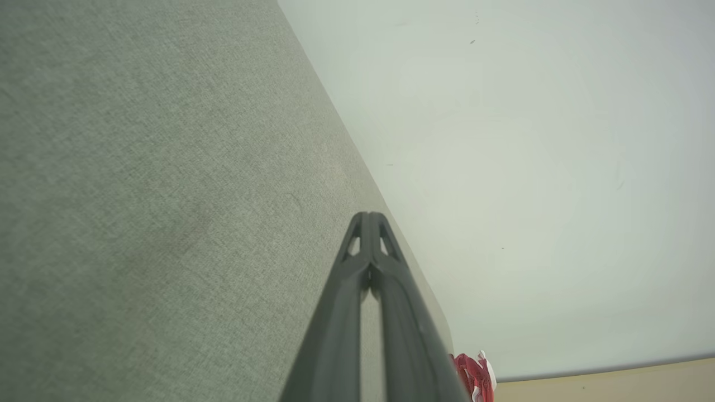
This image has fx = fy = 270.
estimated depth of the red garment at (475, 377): 518 millimeters.
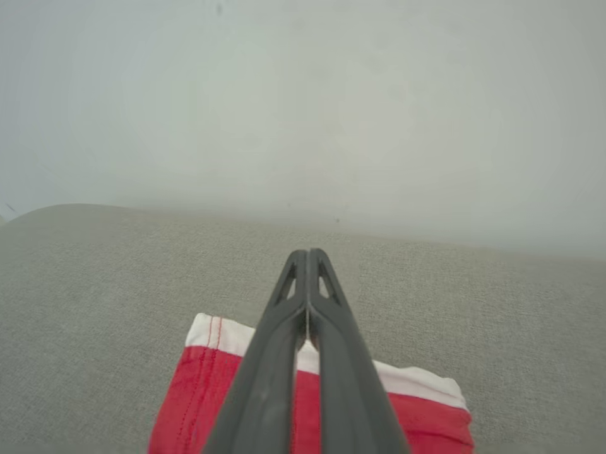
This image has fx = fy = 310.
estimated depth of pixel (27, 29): 554 millimeters.
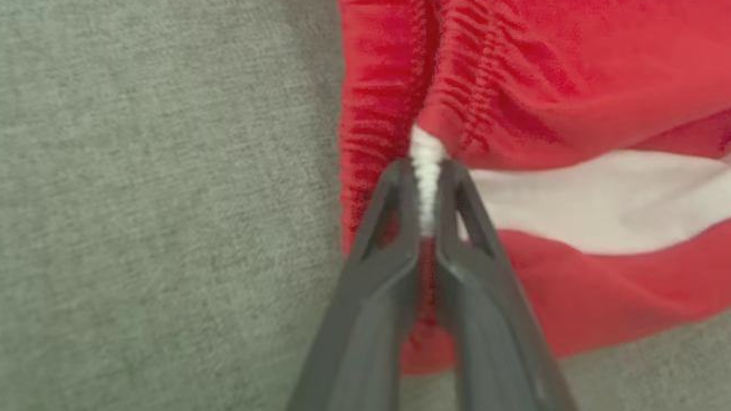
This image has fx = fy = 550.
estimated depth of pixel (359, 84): 108 millimeters.
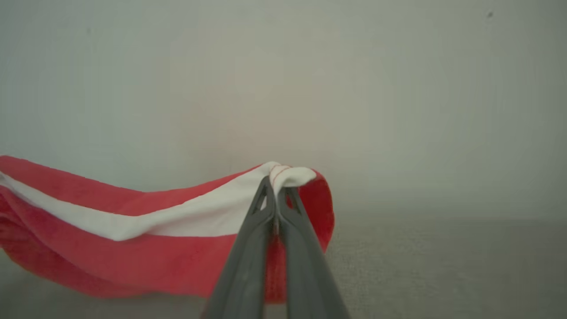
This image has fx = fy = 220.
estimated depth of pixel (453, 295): 156 millimeters.
